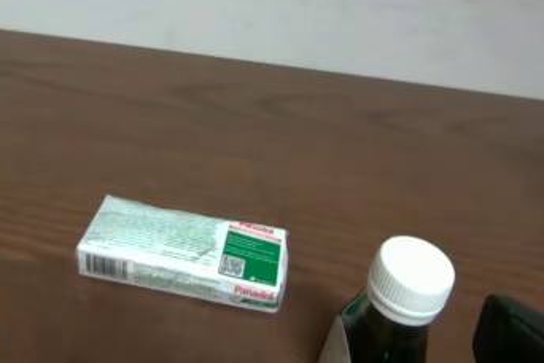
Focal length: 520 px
Input: how far do the fingers have to go forward to get to the white cap
No need to be exact.
Output: 8cm.
Input: Looking at this frame, how far are the fingertips from the green-and-white box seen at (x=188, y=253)? No need to be exact.
Output: 21cm.
Input: how far is the white cap off the gripper centerline, left or right? No need to be exact.
Output: 7cm to the right.
